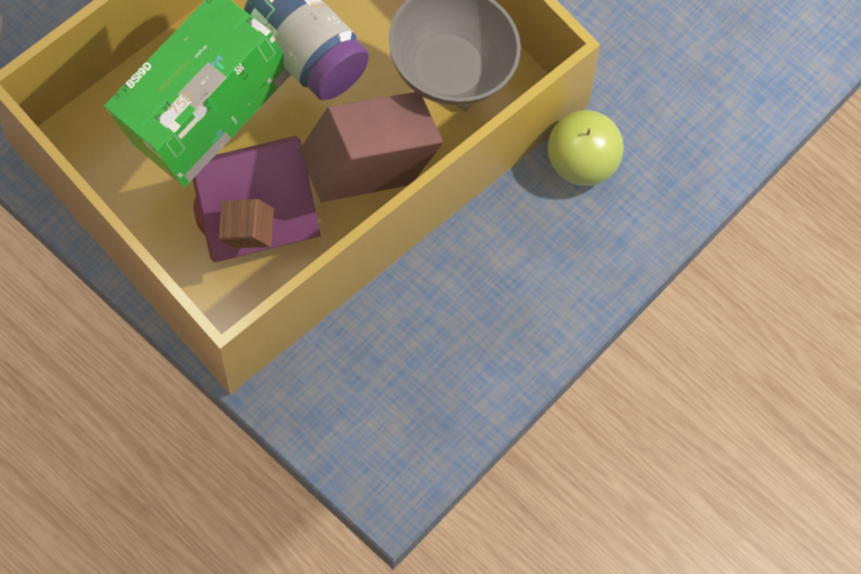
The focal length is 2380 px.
<question>Please tell me the depth of the cube located at x=246, y=223 as seen from the camera.
1. 1.05 m
2. 1.92 m
3. 0.58 m
4. 0.32 m</question>
<answer>2</answer>
<question>dist the point at x=547, y=144 to the jar located at x=313, y=44?
1. 0.25 m
2. 0.14 m</question>
<answer>1</answer>
<question>If you measured straight from the bowl located at x=454, y=48 to the box located at x=263, y=181 with a ruler, what would you get?
1. 0.13 m
2. 0.29 m
3. 0.19 m</question>
<answer>3</answer>
<question>distance the cube located at x=246, y=223 and the point at x=247, y=282
1. 0.01 m
2. 0.09 m
3. 0.04 m
4. 0.02 m</question>
<answer>2</answer>
<question>What distance is the bowl located at x=454, y=48 from the camera at?
1. 1.98 m
2. 3.44 m
3. 0.65 m
4. 1.14 m</question>
<answer>1</answer>
<question>So how far is the point at x=310, y=65 from the point at x=164, y=365?
1. 0.46 m
2. 1.09 m
3. 0.71 m</question>
<answer>2</answer>
